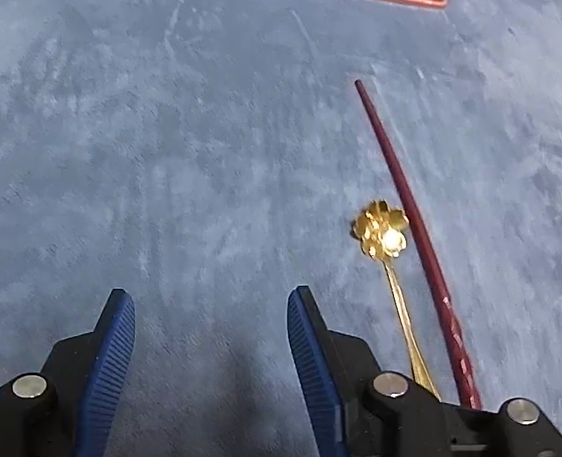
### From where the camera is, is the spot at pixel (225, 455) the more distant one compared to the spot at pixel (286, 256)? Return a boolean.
False

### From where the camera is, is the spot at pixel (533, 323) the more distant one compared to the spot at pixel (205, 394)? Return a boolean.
True

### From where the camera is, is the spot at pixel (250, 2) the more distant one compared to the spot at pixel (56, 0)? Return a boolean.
True

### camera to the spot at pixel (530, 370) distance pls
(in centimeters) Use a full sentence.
Along the camera's viewing axis, the spot at pixel (530, 370) is 20.5 cm out.

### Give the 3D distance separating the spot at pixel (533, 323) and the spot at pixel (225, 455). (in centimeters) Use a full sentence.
In the real scene, the spot at pixel (533, 323) and the spot at pixel (225, 455) are separated by 17.0 cm, point to point.

